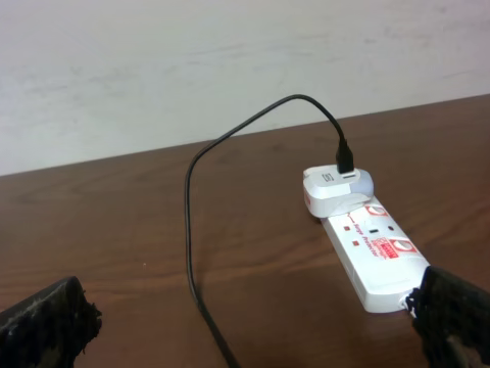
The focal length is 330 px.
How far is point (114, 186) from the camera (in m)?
0.519
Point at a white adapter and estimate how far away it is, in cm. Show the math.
Pixel: (336, 192)
Edges: (304, 194), (373, 184)
Apparent size = √((373 - 304)² + (194 - 184)²) = 70 px
Physical size ≈ 6.9 cm
Distance = focal length · physical size / apparent size = 330 · 6.9 / 70 = 32.5 cm
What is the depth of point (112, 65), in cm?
53.9
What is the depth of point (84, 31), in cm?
50.9
